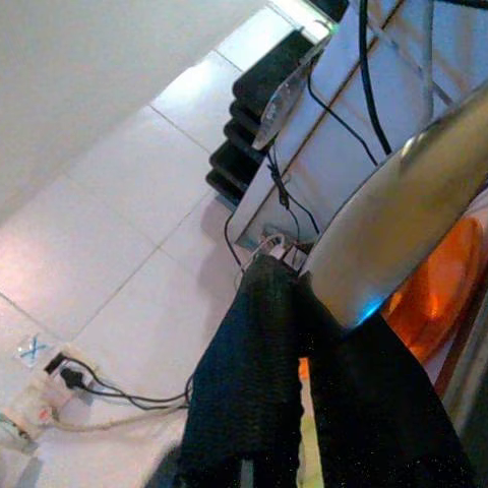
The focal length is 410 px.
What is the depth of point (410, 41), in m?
0.38
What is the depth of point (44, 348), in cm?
80.0
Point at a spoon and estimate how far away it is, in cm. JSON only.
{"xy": [418, 194], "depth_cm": 6.5}
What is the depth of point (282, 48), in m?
0.70
